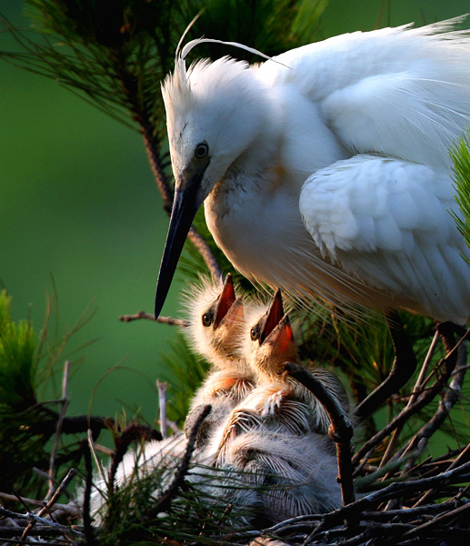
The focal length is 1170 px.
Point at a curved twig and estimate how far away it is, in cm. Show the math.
Pixel: (336, 426)
Opposite edges: (298, 364), (353, 500)
Apparent size = √((353 − 298)² + (500 − 364)²) = 147 px
Physical size ≈ 6.8 cm
Distance from the camera = focal length × physical size ÷ apparent size = 1170 × 6.8 ÷ 147 = 54.1 cm
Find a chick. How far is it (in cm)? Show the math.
Pixel: (219, 352)
Opposite edges: (201, 447), (228, 274)
Apparent size = √((228 − 201)² + (447 − 274)²) = 175 px
Physical size ≈ 11.8 cm
Distance from the camera = focal length × physical size ÷ apparent size = 1170 × 11.8 ÷ 175 = 78.9 cm
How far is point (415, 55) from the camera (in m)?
0.740
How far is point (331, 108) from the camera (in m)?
0.723
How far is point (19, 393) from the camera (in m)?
0.723
